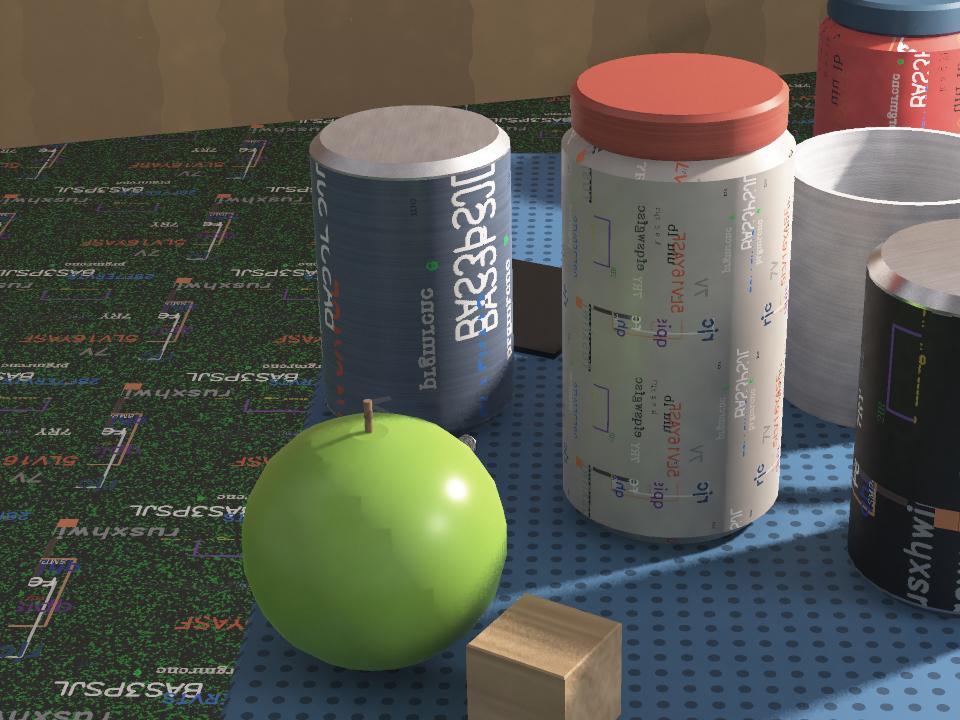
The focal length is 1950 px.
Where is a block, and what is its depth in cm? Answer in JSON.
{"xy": [545, 665], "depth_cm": 54.0}
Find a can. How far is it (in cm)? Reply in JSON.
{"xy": [415, 264], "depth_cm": 69.8}
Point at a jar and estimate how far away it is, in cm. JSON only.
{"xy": [675, 294], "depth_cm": 61.4}
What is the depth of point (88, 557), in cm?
236.5
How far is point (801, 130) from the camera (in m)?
3.75
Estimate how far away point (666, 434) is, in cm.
63.6
